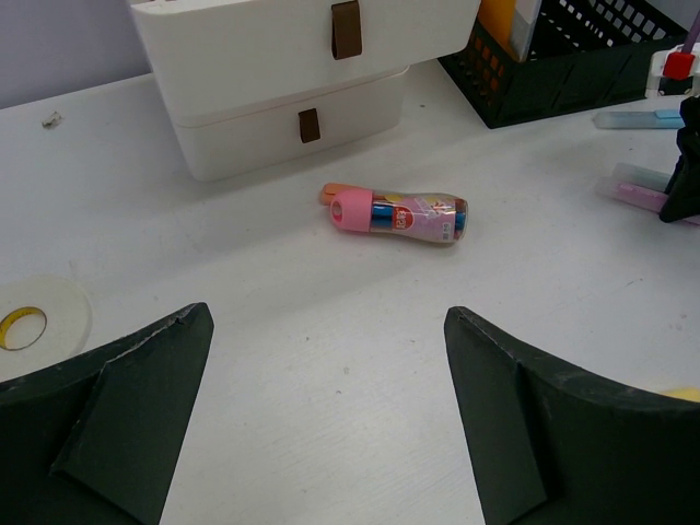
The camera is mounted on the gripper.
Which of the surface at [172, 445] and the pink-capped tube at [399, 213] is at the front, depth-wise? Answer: The surface at [172, 445]
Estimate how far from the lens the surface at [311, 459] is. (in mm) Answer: Approx. 332 mm
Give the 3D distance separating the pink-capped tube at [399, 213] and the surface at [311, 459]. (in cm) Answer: Approx. 23.4 cm
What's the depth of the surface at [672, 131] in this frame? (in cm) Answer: Approx. 55.7 cm
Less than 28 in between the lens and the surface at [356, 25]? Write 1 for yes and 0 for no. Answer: 1
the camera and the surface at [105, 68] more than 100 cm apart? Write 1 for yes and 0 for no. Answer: 0
